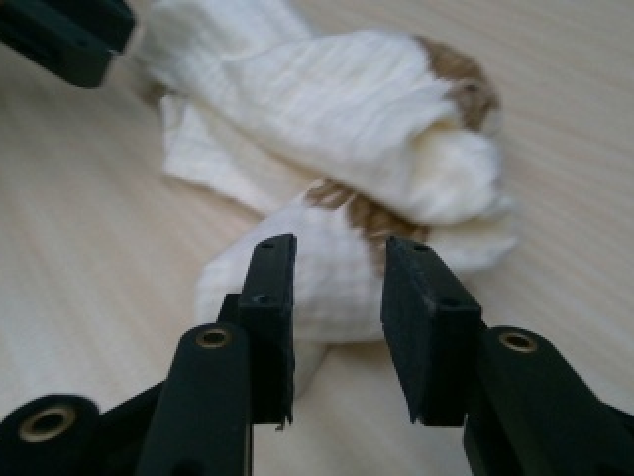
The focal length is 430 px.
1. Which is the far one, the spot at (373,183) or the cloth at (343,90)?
the cloth at (343,90)
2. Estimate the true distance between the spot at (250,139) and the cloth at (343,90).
48 millimeters
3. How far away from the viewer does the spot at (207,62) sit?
205 millimeters
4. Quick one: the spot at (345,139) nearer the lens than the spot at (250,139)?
yep
